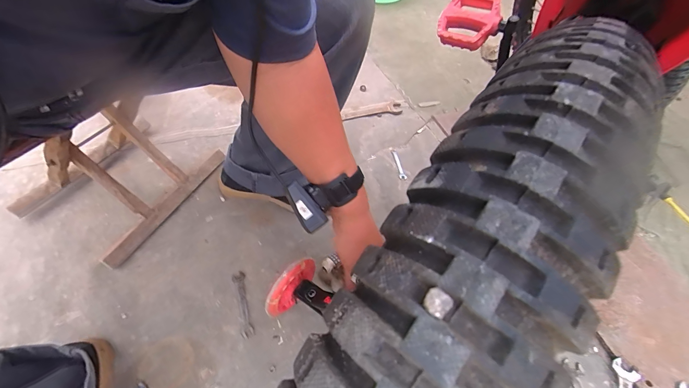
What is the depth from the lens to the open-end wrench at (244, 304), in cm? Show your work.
Opposite edges: (237, 271), (248, 338)
True size across the view ~ 12.0 cm
Size in the image = sqrt((248 - 237)**2 + (338 - 271)**2) = 68 px
Focal length ~ 310 px
Depth = focal length * true size / size in the image = 310 * 12.0 / 68 = 54.7 cm
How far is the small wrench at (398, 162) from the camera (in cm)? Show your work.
Opposite edges: (391, 148), (404, 180)
True size across the view ~ 8.9 cm
Size in the image = sqrt((404 - 391)**2 + (180 - 148)**2) = 35 px
Depth = focal length * true size / size in the image = 310 * 8.9 / 35 = 78.8 cm
